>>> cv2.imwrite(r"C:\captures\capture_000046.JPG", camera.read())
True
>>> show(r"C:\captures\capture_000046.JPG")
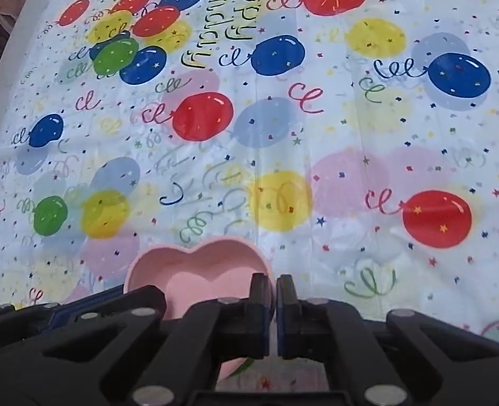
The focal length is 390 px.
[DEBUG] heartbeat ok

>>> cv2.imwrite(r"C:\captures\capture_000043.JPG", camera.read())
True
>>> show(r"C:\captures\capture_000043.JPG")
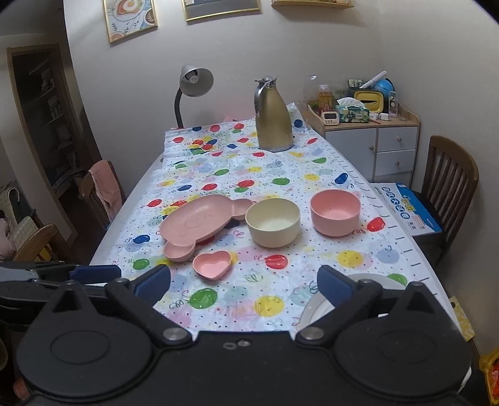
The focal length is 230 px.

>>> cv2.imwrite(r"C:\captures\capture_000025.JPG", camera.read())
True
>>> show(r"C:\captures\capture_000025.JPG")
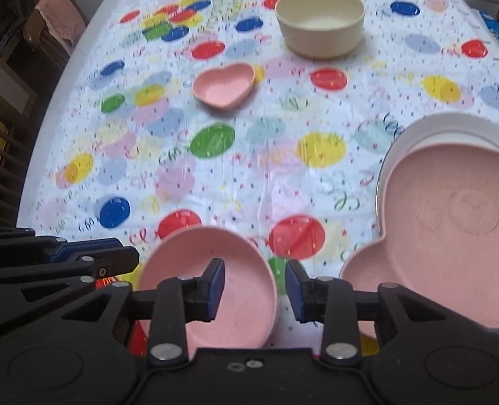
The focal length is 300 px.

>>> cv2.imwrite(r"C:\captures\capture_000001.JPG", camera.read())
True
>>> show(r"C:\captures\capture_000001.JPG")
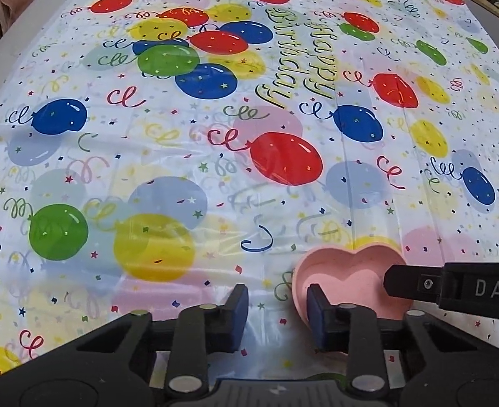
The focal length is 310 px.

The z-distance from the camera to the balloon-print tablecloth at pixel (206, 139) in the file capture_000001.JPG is 21.1 cm.
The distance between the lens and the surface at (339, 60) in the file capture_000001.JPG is 27.2 cm.
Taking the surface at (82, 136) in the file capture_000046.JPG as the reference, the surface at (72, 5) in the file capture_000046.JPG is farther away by 9.1 cm.
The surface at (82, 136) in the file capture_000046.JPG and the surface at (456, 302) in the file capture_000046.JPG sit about 32.1 cm from each other.
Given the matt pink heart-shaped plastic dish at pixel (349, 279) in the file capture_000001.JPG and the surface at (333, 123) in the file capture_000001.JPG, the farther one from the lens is the surface at (333, 123) in the file capture_000001.JPG.
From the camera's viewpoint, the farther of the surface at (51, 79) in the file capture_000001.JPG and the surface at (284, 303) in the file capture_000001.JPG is the surface at (51, 79) in the file capture_000001.JPG.
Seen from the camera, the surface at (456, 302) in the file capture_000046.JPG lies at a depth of 19.7 cm.
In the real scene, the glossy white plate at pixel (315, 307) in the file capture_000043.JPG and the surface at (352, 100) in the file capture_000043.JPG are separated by 102.6 cm, point to point.
